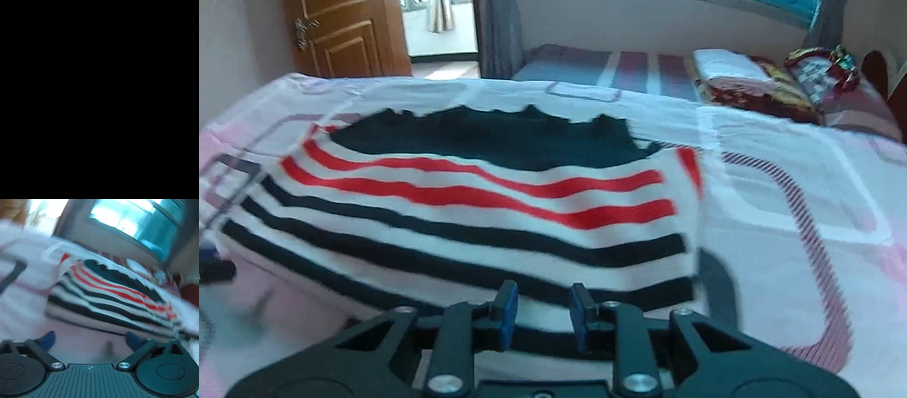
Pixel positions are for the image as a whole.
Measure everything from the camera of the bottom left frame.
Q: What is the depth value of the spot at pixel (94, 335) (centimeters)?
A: It's 20.5 centimeters away.
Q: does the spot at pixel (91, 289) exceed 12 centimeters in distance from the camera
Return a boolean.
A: true
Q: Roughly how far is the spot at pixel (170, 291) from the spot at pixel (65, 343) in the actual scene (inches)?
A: I'd say 69.5 inches.
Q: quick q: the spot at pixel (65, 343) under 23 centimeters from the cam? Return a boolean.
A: true
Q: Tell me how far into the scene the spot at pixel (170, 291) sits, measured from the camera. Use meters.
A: I'd say 1.507 meters.
